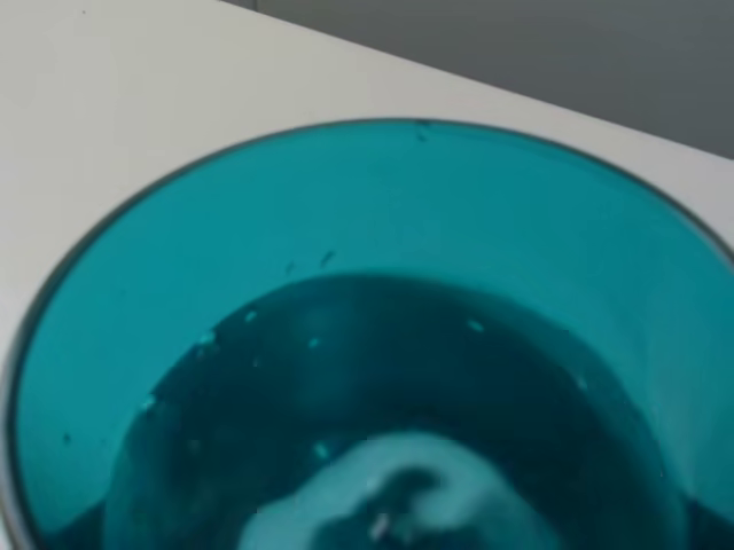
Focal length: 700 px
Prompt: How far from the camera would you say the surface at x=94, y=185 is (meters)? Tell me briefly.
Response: The camera sees the surface at x=94, y=185 at a depth of 0.246 meters.

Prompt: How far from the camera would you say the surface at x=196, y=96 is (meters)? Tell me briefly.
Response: The camera sees the surface at x=196, y=96 at a depth of 0.279 meters.

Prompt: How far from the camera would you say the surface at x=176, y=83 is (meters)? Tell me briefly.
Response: The camera sees the surface at x=176, y=83 at a depth of 0.286 meters.

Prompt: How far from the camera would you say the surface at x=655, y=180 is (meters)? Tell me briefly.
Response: The camera sees the surface at x=655, y=180 at a depth of 0.230 meters.

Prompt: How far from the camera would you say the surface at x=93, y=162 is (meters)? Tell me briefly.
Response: The camera sees the surface at x=93, y=162 at a depth of 0.255 meters.

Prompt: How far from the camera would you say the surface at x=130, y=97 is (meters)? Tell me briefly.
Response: The camera sees the surface at x=130, y=97 at a depth of 0.281 meters.

